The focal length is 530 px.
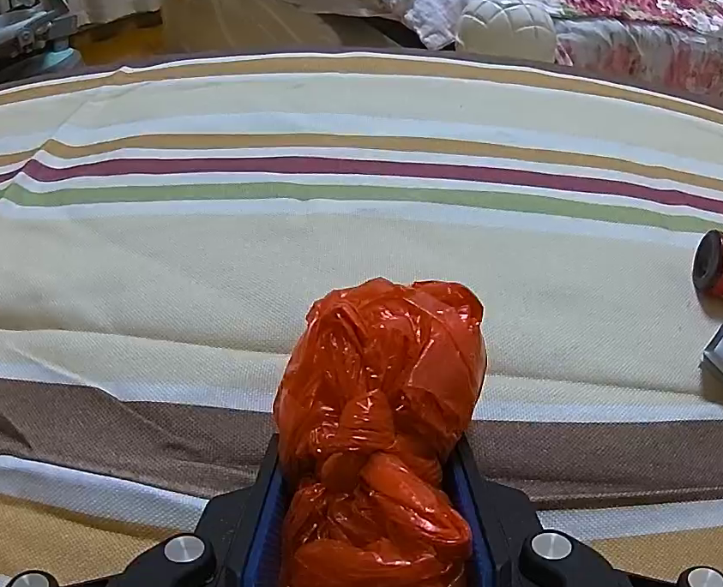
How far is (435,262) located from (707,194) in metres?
0.157

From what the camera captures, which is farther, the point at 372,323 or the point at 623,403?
the point at 623,403

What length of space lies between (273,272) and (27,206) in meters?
0.124

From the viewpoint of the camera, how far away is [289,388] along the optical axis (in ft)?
0.336

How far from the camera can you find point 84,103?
0.268 metres

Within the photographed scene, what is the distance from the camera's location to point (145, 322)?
15.4cm

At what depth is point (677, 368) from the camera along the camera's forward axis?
0.145m

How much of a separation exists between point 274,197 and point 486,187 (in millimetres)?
85

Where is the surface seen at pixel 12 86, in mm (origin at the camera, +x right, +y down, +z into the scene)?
(-260, -157, 308)

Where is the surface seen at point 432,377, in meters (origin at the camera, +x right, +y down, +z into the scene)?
(0.013, 0.015, 0.095)

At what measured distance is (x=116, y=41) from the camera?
7.142ft

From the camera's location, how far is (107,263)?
0.562ft

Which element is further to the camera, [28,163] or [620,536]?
[28,163]

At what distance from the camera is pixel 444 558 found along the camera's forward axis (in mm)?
75

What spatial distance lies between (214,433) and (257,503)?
0.049 m

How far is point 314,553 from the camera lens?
0.081 metres

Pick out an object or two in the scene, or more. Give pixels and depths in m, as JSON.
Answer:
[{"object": "knotted orange plastic bag", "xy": [381, 464], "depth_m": 0.087}, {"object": "striped bedsheet", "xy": [188, 258], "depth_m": 0.174}]

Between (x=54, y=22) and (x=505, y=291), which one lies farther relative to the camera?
(x=54, y=22)
